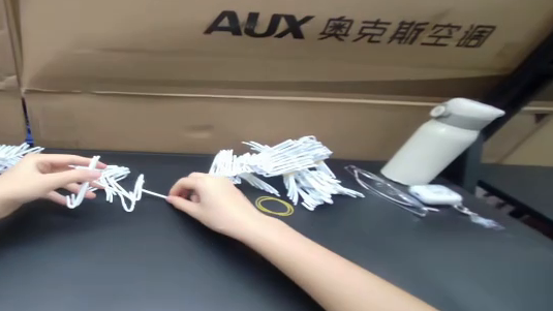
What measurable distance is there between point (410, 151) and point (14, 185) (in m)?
0.58

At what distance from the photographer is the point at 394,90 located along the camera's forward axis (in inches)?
23.95

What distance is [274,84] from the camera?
0.52 meters

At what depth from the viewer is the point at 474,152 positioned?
726 mm

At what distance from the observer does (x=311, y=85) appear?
1.784 ft

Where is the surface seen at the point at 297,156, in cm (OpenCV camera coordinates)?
(2.5, 0.2, 48.8)

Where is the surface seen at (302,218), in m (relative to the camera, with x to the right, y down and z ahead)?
(0.033, 0.118, 0.498)

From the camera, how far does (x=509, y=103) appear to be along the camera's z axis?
0.68 metres

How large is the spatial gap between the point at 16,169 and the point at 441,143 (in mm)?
587

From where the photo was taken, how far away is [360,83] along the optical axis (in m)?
0.57

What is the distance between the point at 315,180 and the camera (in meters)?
0.51

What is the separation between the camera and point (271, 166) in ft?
1.52

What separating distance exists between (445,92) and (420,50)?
119 millimetres

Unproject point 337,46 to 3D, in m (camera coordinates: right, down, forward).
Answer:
(0.070, -0.190, 0.507)

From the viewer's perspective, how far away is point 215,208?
344 millimetres
